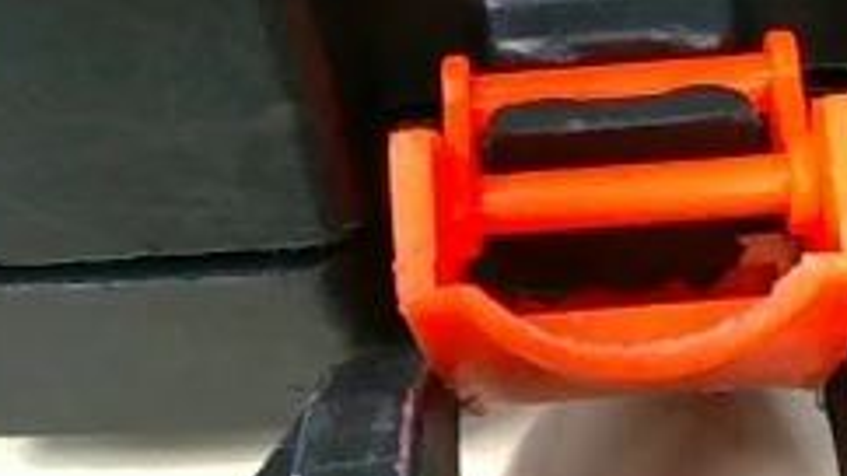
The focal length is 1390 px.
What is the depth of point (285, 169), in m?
0.080
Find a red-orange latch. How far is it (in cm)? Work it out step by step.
Location: (771, 309)
Edges: (629, 63), (650, 391)
Apparent size = √((650 - 629)² + (391 - 63)²) = 329 px
Real size ≈ 1.9 cm
Depth = focal length × real size / apparent size = 1390 × 1.9 / 329 = 8.0 cm
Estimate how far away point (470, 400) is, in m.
0.090
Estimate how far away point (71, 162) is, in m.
0.079
